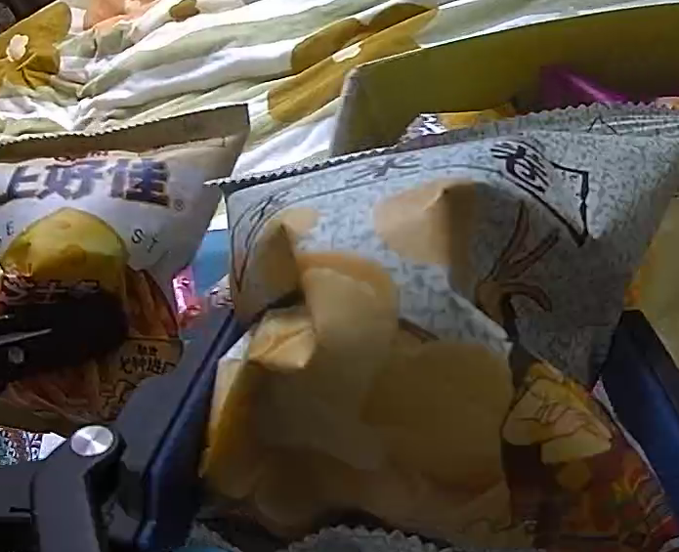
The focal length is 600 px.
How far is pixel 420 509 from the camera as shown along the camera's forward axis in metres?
0.08

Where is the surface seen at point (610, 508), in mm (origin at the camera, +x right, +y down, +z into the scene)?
(35, 33, 71)

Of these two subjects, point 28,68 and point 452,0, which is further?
point 28,68

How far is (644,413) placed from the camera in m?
0.09

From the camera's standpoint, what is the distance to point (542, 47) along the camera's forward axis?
34.2 centimetres

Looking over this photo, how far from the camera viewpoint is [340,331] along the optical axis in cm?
7.6

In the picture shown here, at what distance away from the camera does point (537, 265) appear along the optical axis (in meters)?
0.09

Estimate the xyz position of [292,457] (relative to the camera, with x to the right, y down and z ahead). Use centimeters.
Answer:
(-0.7, 2.7, 8.5)

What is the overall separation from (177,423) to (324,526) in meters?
0.03

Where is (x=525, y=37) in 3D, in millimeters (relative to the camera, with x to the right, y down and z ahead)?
(116, -149, 342)

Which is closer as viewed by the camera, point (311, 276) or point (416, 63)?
point (311, 276)

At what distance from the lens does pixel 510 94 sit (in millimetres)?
367

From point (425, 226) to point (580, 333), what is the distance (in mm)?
36

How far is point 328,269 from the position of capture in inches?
3.19

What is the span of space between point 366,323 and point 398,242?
1.2 centimetres

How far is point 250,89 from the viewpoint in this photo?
3.154 ft

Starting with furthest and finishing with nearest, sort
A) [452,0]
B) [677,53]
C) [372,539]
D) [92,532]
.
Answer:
[452,0] → [677,53] → [372,539] → [92,532]

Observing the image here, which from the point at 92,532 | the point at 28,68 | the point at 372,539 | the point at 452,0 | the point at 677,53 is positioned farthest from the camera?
the point at 28,68

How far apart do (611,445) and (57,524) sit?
7.1 cm

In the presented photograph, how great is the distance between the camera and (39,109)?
1.19 m

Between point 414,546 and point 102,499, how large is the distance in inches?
1.76

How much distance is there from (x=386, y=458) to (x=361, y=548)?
19mm

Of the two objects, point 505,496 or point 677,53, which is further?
point 677,53
